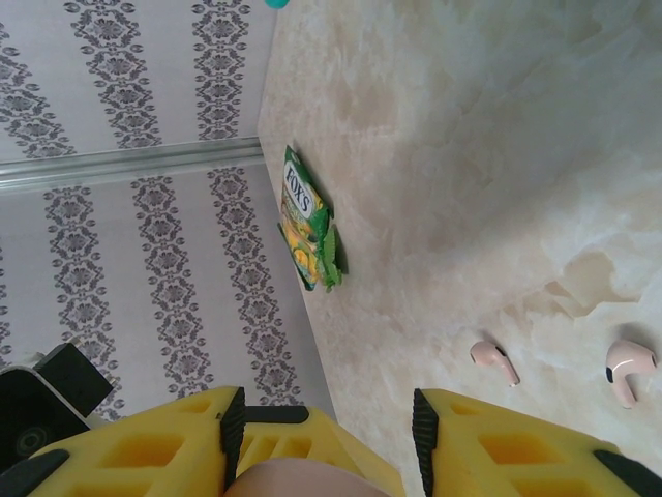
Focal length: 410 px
Would the green snack packet remain out of reach after the fingertips travel 600 mm straight toward it? (Y/N)
Answer:
N
Please indicate whether the small pale pink earbud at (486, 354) is to the right or left of the gripper jaws in the image.
Answer:
right
If the gripper moves 74 mm forward, will its fingertips overshoot the small pale pink earbud? (Y/N)
Answer:
N
On screen, must the small pale pink earbud move down or up to reach the green snack packet?
Answer:
up
